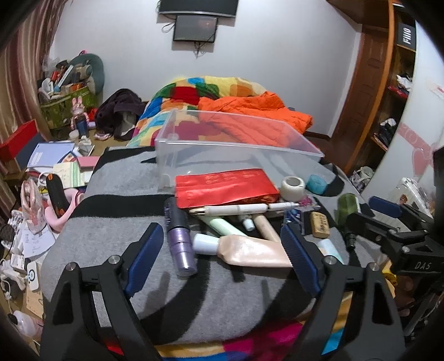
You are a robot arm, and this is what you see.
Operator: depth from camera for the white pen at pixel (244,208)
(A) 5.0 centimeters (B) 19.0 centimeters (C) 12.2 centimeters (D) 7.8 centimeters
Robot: (B)
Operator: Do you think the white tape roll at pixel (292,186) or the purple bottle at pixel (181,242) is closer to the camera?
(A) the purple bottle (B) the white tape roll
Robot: (A)
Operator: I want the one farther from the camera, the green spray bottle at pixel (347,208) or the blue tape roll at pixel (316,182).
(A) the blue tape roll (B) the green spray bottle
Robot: (A)
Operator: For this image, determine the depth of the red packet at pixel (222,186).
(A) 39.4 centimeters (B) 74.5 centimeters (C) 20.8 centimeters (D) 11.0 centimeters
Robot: (C)
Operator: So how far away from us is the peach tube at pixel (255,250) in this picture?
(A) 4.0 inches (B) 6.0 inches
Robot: (B)
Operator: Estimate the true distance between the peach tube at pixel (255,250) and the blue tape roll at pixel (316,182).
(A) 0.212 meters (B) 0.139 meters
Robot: (A)
